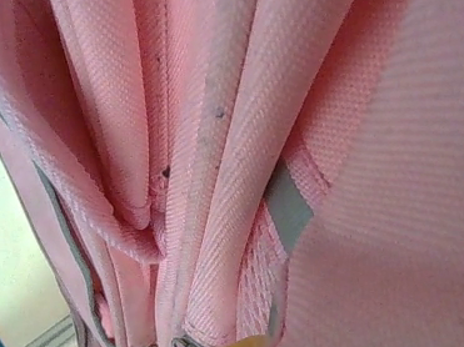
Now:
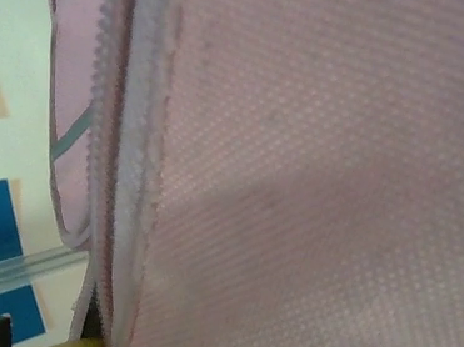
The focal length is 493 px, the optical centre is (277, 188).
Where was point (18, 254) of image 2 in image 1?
out of view
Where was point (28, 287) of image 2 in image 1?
out of view
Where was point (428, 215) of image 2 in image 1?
out of view
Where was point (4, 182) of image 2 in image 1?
out of view
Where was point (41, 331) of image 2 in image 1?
out of view
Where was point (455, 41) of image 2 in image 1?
out of view
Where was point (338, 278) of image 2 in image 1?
out of view
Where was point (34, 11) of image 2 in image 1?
out of view
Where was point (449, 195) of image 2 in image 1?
out of view
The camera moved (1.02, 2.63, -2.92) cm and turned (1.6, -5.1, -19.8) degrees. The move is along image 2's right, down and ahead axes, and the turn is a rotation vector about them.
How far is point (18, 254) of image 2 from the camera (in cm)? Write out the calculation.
Same point in image 1: out of view, so can't triangulate
Estimated depth ≈ 88.6 cm
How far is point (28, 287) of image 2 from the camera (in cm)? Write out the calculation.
Same point in image 1: out of view, so can't triangulate
Estimated depth ≈ 89.8 cm
